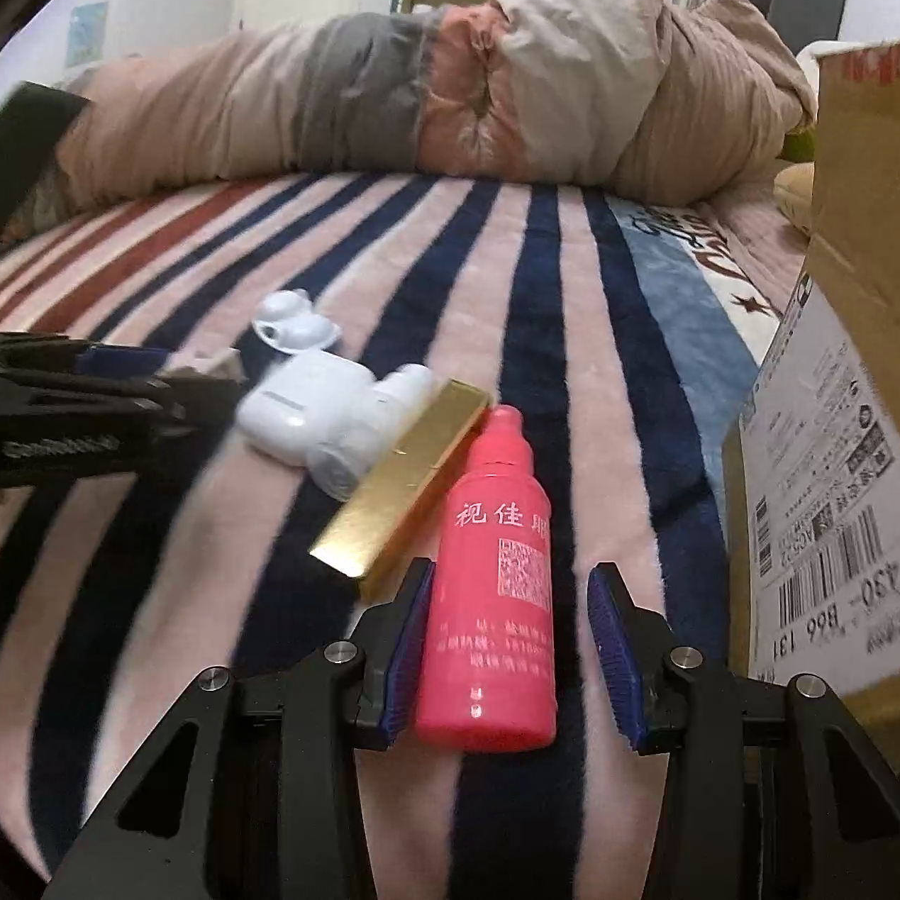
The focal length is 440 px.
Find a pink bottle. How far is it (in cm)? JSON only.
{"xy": [495, 581], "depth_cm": 9.9}
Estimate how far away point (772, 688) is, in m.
0.07
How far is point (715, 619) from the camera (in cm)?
13.1
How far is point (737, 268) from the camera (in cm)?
36.5
